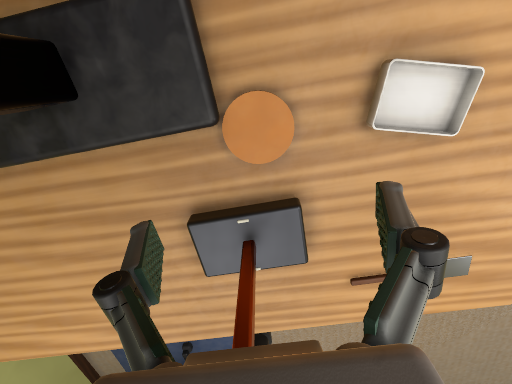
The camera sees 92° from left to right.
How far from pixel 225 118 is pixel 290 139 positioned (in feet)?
0.372

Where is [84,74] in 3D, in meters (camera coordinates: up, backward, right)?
(0.172, -0.361, -0.252)

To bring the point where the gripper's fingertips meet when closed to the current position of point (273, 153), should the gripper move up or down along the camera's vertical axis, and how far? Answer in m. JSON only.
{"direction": "up", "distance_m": 0.083}

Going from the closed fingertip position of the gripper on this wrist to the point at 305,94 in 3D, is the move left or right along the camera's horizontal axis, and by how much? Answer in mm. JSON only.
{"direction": "right", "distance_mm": 76}

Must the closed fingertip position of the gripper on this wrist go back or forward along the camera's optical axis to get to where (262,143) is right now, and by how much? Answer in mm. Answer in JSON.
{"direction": "forward", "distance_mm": 262}

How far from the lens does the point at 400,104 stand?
0.399m

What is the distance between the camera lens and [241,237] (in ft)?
1.548

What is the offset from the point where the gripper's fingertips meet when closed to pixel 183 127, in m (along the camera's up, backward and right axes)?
(0.120, -0.237, -0.120)

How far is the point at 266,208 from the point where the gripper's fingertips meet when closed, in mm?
297

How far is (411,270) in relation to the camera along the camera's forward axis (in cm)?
8.6

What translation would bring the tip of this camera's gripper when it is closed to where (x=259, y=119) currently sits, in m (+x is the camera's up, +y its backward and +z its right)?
(0.135, -0.245, 0.002)

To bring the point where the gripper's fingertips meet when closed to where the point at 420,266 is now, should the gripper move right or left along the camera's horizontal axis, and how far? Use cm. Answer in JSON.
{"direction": "right", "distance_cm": 5.7}

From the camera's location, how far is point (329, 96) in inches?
15.66

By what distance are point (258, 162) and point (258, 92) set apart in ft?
0.376

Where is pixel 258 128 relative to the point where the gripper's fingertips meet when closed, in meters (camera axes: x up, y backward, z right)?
(0.122, -0.251, 0.000)

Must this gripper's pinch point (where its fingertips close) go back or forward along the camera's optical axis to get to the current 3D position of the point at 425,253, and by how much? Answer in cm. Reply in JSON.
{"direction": "back", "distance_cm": 6.7}

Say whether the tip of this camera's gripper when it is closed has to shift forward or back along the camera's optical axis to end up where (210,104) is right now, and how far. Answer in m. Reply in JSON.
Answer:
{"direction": "forward", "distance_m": 0.222}

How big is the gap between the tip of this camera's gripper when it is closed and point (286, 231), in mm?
317

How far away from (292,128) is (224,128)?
4.44 inches

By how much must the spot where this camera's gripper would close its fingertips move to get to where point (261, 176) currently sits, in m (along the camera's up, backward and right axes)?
(0.045, -0.302, 0.006)
